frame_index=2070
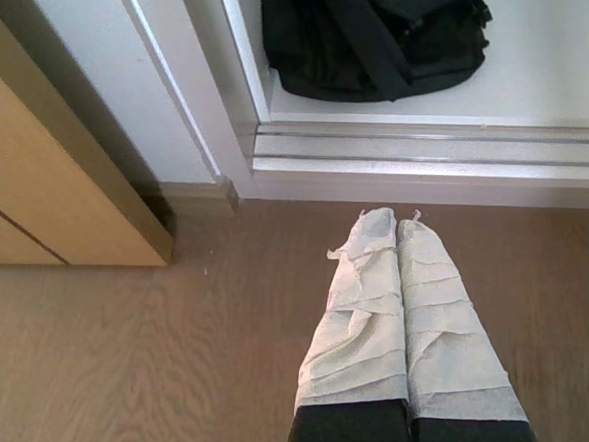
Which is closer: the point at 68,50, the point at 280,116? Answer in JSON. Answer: {"result": "point at 68,50"}
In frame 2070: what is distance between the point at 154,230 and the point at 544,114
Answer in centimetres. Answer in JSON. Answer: {"result_cm": 60.2}
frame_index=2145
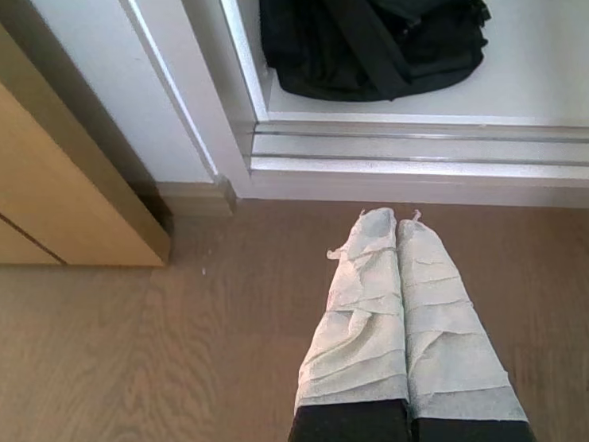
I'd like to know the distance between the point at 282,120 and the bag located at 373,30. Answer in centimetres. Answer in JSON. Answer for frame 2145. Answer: {"result_cm": 19.6}
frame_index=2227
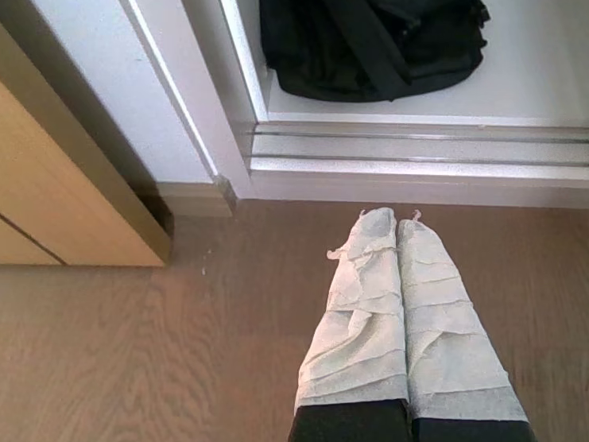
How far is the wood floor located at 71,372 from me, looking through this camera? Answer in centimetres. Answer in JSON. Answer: {"result_cm": 74.6}
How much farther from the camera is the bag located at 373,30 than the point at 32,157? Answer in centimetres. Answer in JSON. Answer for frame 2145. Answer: {"result_cm": 17.2}
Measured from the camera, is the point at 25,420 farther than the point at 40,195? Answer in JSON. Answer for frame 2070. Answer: {"result": true}
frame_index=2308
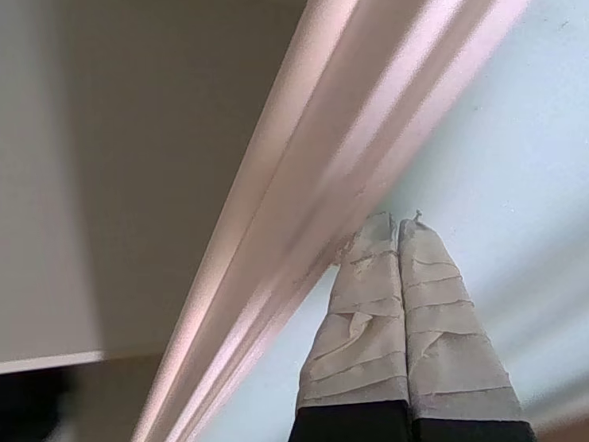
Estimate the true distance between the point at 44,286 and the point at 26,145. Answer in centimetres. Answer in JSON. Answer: {"result_cm": 14.9}
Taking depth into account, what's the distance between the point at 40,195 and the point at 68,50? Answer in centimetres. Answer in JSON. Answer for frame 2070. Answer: {"result_cm": 16.4}
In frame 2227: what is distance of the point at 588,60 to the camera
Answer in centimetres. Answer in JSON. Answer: {"result_cm": 80.1}
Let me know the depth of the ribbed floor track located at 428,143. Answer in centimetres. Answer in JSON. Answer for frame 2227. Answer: {"result_cm": 77.5}
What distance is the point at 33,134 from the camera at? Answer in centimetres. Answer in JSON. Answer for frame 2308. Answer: {"result_cm": 49.6}
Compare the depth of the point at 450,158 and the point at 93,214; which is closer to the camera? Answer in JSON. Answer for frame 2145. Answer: {"result": "point at 93,214"}
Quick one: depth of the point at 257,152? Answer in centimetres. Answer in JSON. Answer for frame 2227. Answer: {"result_cm": 80.0}
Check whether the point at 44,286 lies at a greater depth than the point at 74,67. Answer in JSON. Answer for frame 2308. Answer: {"result": false}
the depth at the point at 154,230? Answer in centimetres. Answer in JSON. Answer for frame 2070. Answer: {"result_cm": 73.4}
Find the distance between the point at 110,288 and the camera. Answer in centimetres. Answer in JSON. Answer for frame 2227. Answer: {"result_cm": 79.9}
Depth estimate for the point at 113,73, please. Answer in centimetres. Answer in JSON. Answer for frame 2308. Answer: {"result_cm": 57.7}
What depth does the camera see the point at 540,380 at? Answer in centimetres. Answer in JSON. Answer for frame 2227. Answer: {"result_cm": 65.8}
